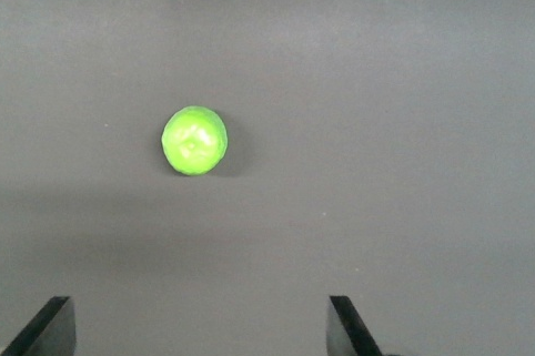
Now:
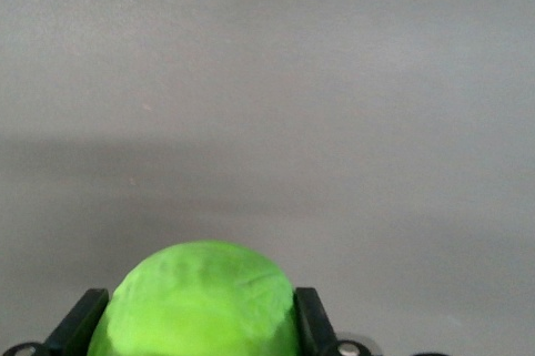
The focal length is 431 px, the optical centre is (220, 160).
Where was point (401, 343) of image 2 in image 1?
[291, 232]
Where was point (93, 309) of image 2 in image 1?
on the gripper
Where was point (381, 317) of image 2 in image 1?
[276, 214]
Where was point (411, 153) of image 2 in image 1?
[287, 100]
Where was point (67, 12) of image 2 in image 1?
[61, 13]
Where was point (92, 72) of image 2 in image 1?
[79, 52]
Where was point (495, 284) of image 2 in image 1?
[348, 187]
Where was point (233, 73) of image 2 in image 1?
[171, 51]
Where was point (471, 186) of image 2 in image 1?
[327, 121]
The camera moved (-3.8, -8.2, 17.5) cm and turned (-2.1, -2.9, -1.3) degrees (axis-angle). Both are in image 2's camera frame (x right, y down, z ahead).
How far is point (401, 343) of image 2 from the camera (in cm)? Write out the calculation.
Same point in image 1: (291, 232)
Lens distortion: small
Without the rotation = (291, 232) rotated by (2.1, 2.9, 1.3) degrees = (312, 218)
Shift in y = 218 - 343 = -125 px
Pixels from centre = 218 - 160 = 58 px
Depth = (focal length * move down - pixels from centre * move ahead) / shift = (431 * (-8.2) - 58 * 17.5) / (-125) = (-3534.2 - 1015) / (-125) = -4549.2 / (-125) = 36.4 cm
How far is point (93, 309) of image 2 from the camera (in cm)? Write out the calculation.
Same point in image 1: it moves with the camera, so can't triangulate
Depth ≈ 14.1 cm
